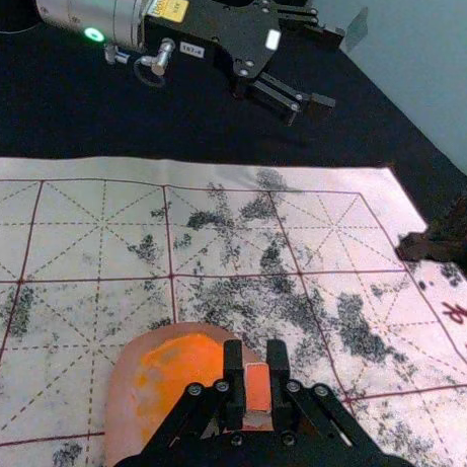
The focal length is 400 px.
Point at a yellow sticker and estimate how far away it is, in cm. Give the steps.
Location: (167, 6)
Edge pixels: (155, 1), (184, 15)
Size in pixels = √((184 − 155)² + (15 − 1)²) = 32 px
Real size ≈ 2.4 cm
Distance = focal length × real size ÷ size in pixels = 400 × 2.4 ÷ 32 = 30.0 cm
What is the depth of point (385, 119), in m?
0.544
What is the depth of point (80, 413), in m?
0.210
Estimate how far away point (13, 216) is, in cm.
29.7
